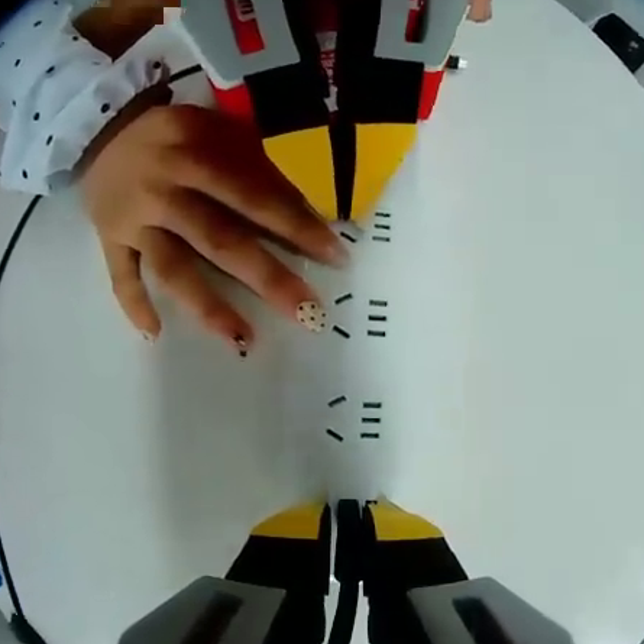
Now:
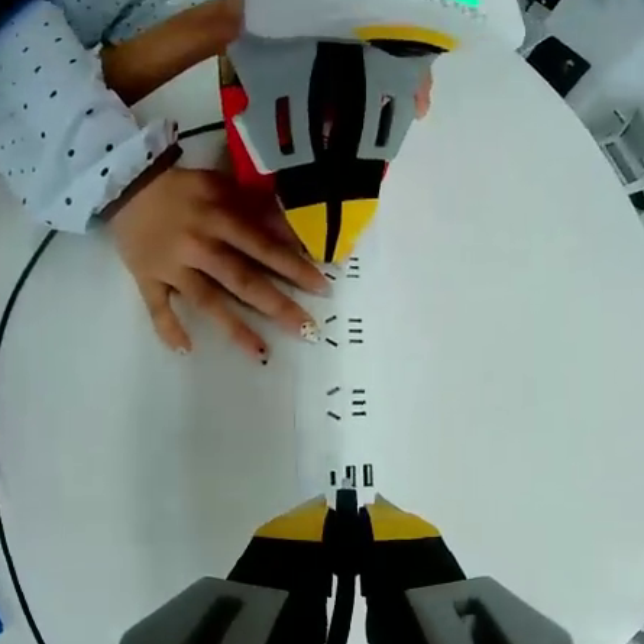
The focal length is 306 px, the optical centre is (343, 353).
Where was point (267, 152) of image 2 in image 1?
[221, 51]
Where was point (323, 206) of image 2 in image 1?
[324, 131]
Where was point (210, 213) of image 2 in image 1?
[180, 157]
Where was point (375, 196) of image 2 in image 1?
[409, 121]
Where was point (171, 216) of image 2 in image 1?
[135, 167]
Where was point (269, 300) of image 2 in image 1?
[254, 269]
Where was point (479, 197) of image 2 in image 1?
[552, 151]
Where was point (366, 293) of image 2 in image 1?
[397, 263]
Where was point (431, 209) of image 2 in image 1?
[493, 156]
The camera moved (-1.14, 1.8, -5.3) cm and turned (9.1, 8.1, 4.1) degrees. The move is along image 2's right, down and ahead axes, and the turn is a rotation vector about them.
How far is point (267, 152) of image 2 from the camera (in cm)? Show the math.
Same point in image 1: (221, 51)
Lens distortion: too large to triangulate
Estimated depth ≈ 10.3 cm
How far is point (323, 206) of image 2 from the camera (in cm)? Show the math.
Same point in image 1: (324, 131)
Lens distortion: too large to triangulate
Estimated depth ≈ 13.5 cm
